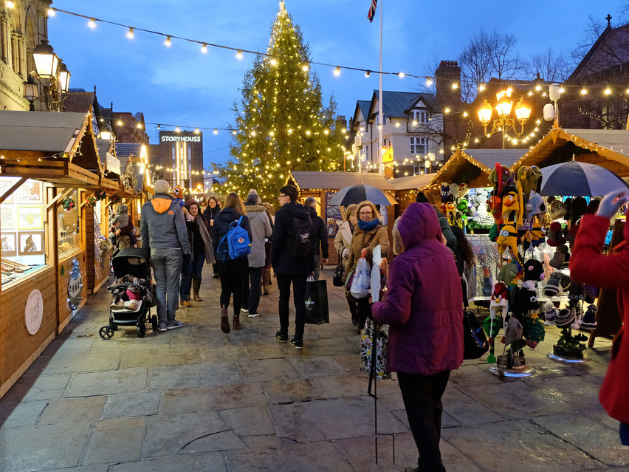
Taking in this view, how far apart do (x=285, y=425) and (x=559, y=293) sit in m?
4.12

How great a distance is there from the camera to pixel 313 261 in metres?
6.81

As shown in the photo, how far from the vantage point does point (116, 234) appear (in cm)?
984

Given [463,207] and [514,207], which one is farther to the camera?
[463,207]

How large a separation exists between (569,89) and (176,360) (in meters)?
26.3

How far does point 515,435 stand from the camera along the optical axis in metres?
4.03

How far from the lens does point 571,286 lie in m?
6.52

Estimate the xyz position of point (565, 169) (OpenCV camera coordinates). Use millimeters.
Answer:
(2852, -757, 6099)

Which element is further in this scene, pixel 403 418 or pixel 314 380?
pixel 314 380

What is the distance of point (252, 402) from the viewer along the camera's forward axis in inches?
187

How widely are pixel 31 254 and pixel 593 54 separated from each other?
32.9 m

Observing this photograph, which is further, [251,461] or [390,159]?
[390,159]

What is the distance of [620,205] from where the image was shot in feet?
8.47

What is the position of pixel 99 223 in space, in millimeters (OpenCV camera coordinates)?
(-4995, -292, 12821)

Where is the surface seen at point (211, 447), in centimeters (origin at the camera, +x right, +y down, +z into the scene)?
(-73, 149, 387)

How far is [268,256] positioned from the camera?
36.1 ft

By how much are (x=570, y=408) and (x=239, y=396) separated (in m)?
2.88

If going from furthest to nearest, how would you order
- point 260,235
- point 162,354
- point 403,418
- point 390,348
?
point 260,235 → point 162,354 → point 403,418 → point 390,348

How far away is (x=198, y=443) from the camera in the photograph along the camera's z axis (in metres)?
3.93

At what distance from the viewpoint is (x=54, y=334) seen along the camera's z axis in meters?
7.22

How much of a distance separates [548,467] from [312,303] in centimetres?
357

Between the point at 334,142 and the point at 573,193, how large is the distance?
20.1m

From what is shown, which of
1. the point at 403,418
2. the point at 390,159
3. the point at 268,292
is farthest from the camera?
the point at 390,159
